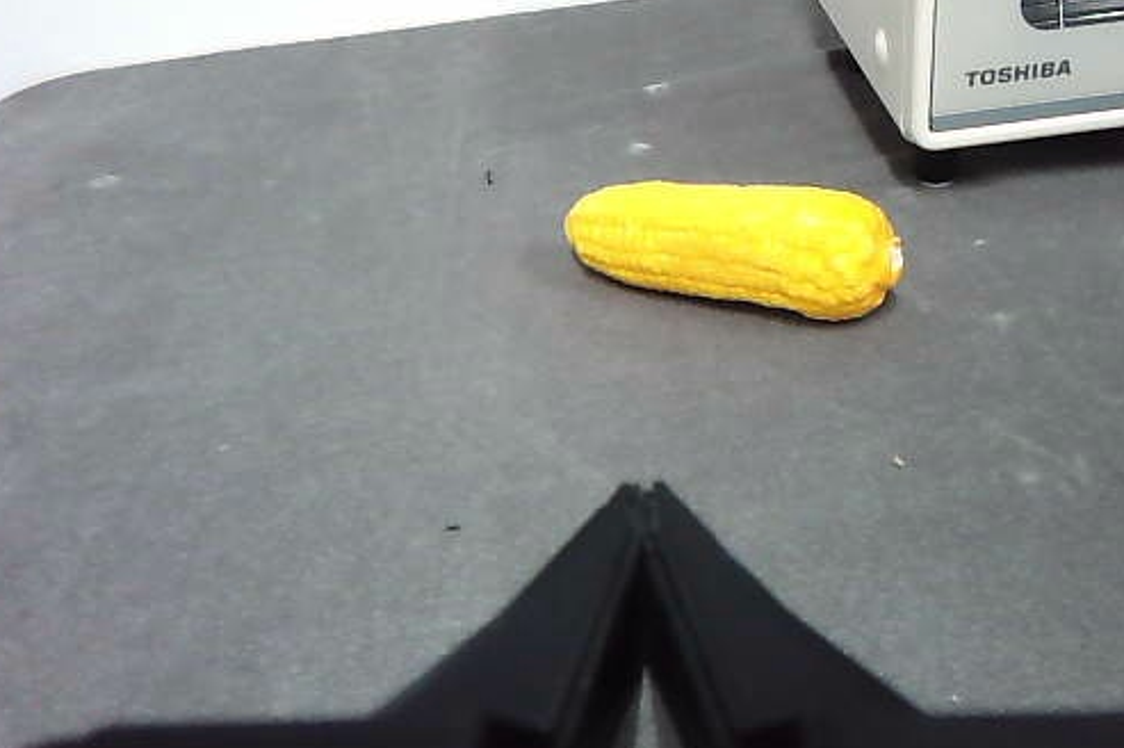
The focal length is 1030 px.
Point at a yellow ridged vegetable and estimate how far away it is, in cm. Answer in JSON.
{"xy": [815, 251], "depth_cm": 35.3}
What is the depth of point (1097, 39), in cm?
40.0
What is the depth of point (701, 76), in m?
0.598
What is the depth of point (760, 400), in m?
0.342
